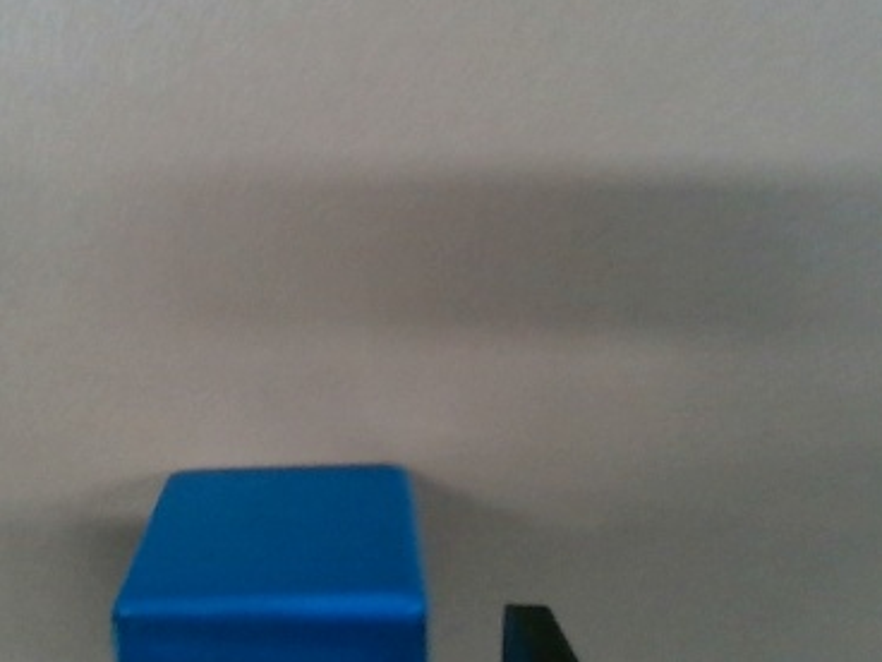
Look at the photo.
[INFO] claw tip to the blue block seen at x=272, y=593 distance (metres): 0.03
